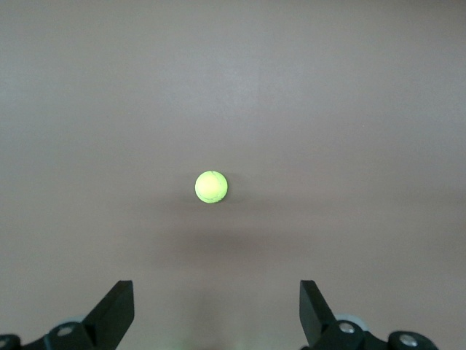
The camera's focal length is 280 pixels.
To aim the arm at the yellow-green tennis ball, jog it four centimetres left and one centimetre up.
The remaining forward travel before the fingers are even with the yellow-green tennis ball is forty centimetres.
